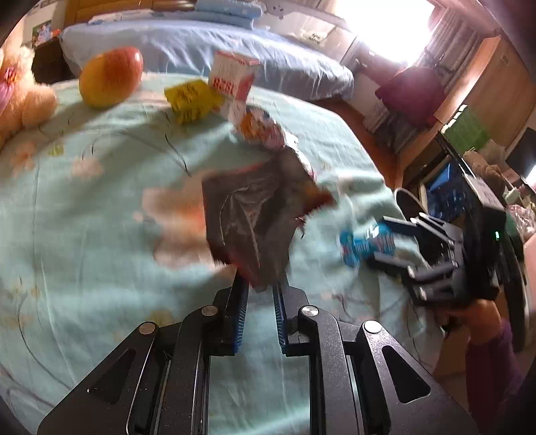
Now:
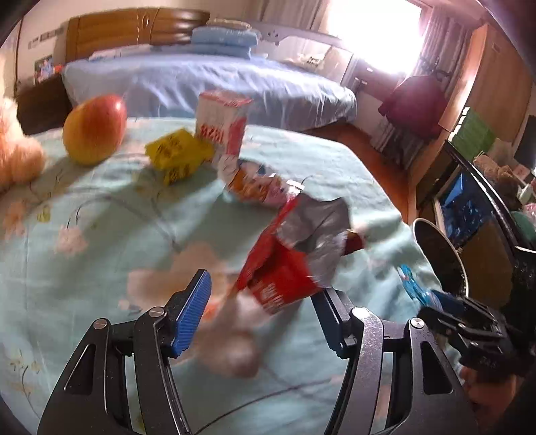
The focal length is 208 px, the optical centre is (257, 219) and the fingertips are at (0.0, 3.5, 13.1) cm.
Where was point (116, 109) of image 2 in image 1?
[136, 59]
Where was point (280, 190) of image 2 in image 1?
[279, 135]
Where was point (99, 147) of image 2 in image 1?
[116, 91]
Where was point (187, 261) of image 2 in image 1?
[198, 184]
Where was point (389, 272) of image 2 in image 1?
[369, 219]
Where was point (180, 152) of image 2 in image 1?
[195, 97]
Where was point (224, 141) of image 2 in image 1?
[233, 93]
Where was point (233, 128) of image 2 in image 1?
[243, 83]
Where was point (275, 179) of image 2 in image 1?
[276, 126]
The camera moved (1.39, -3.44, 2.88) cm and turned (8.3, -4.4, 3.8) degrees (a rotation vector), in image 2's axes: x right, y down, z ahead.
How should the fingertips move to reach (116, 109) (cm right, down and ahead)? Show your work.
In image 1: (136, 59)
Lens distortion: too large to triangulate
Depth ≈ 16.8 cm
Right of the camera ≈ -16.0 cm
Down from the camera ≈ -12.5 cm
From the fingertips = (right, down, depth) - fingertips = (-16.0, -12.5, 16.8) - (0.0, 3.5, 13.1) = (-16.0, -16.0, 3.7) cm
Between the fingers? no
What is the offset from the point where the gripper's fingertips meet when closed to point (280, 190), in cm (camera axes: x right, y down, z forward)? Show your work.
In image 1: (279, 135)
Lens distortion: too large to triangulate
Depth ≈ 18.6 cm
Right of the camera = (x - centre x) * depth / focal length = (280 - 257) * 18.6 / 208 = 2.1 cm
Down from the camera = (y - centre y) * depth / focal length = (190 - 219) * 18.6 / 208 = -2.6 cm
From the fingertips = (right, down, depth) - fingertips = (2.1, -2.6, 18.6) - (0.0, 3.5, 13.1) = (2.1, -6.1, 5.5) cm
Between the fingers? no
